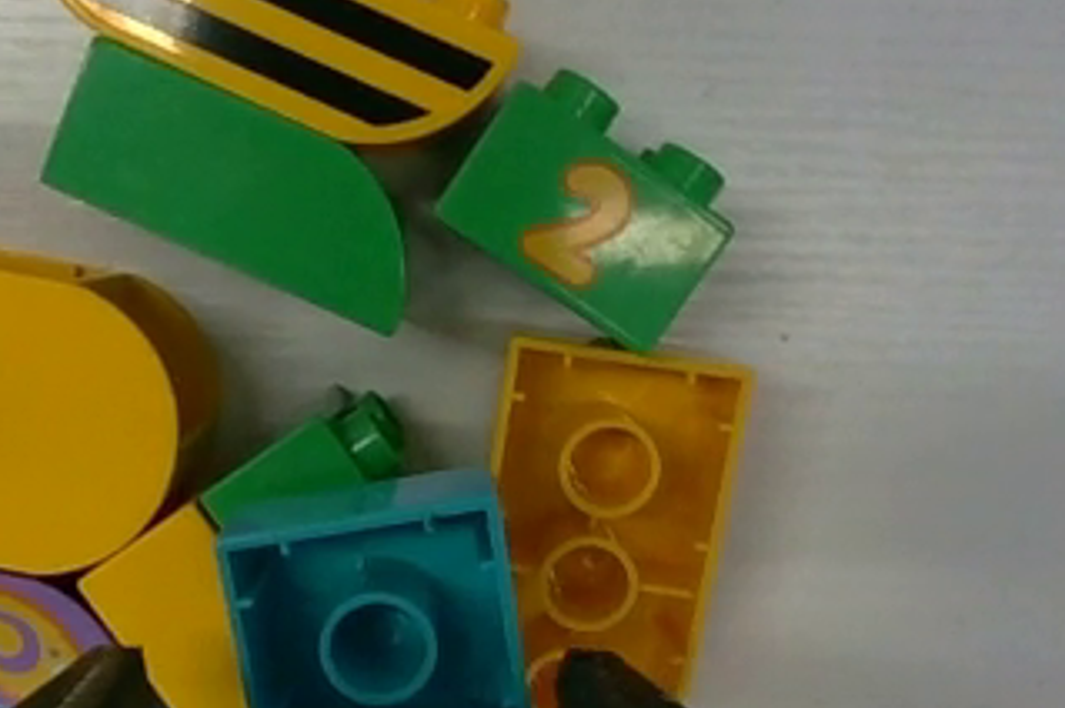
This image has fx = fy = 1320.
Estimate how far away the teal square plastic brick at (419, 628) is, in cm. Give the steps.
Physical size ≈ 3.1 cm
Edges: (241, 661), (517, 611)
Size in the image = sqrt((517 - 241)^2 + (661 - 611)^2) = 280 px
Distance = focal length * physical size / size in the image = 1320 * 3.1 / 280 = 14.6 cm
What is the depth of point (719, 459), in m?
0.17
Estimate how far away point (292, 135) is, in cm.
15.7
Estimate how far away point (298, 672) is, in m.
0.15
